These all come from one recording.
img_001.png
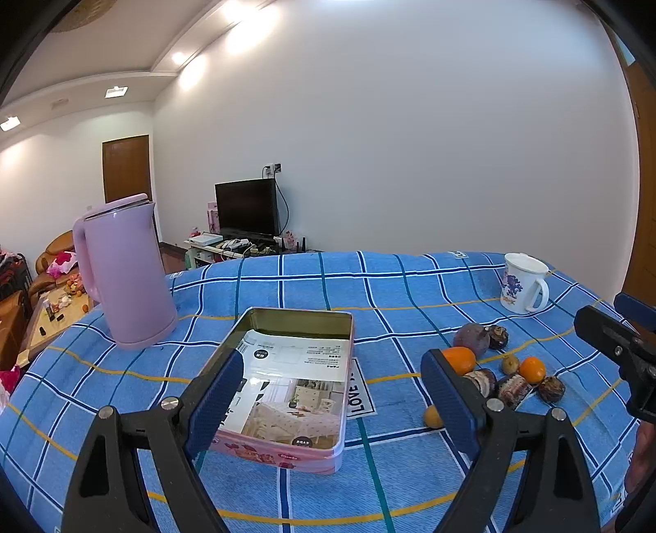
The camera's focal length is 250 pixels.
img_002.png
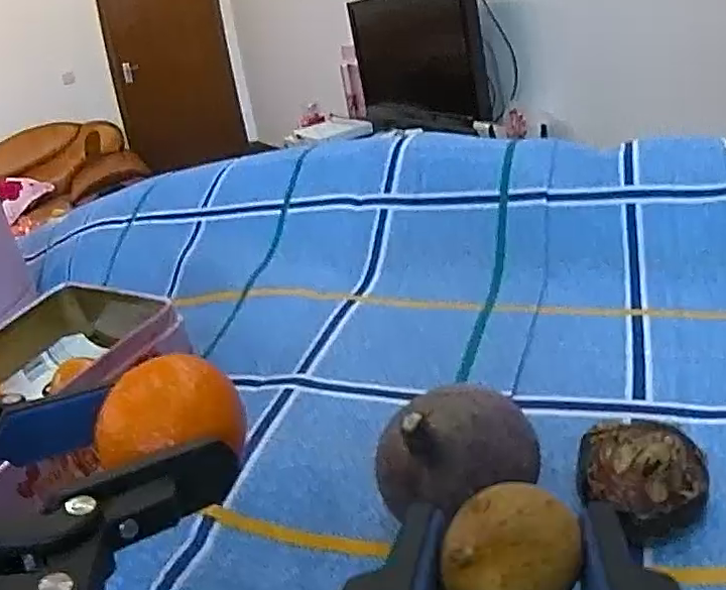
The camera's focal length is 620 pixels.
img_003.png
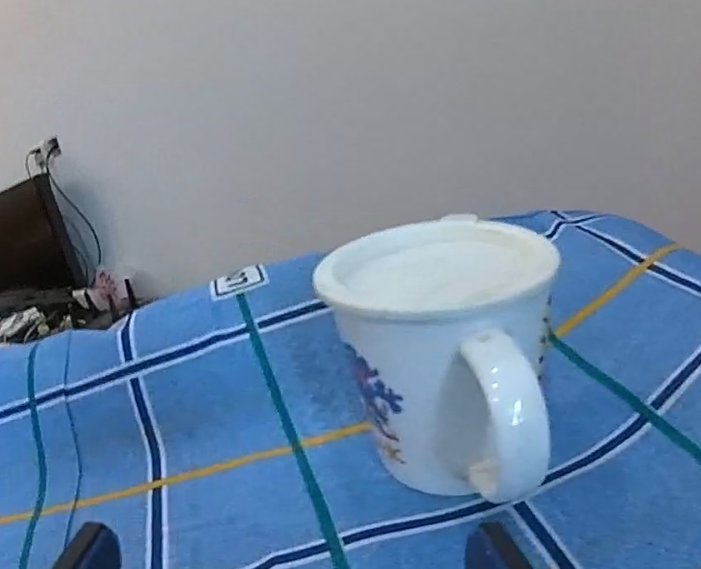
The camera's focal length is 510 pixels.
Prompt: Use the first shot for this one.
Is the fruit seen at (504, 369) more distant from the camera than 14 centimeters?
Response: yes

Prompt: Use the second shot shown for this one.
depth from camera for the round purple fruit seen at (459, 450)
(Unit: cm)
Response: ~16.7 centimeters

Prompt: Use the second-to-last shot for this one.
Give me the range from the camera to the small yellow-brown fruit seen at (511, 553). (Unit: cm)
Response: ~9.6 centimeters

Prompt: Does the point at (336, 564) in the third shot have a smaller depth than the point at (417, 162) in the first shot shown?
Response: yes

